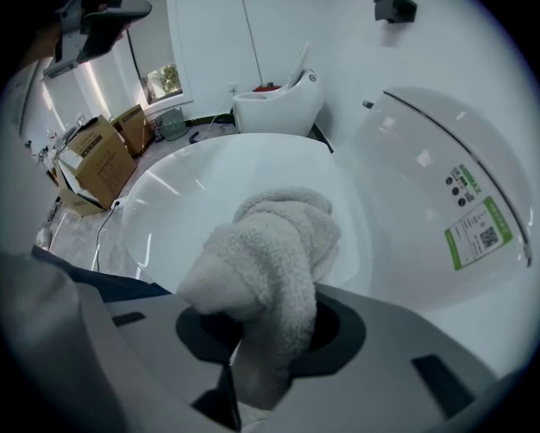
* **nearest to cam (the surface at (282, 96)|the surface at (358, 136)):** surface at (358, 136)
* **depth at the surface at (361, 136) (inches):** 10
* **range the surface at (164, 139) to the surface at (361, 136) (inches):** 81
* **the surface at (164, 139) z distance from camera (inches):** 50
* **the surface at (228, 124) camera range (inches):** 53
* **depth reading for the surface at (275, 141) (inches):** 10
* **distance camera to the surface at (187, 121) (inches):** 52
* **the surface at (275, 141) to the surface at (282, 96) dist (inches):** 26
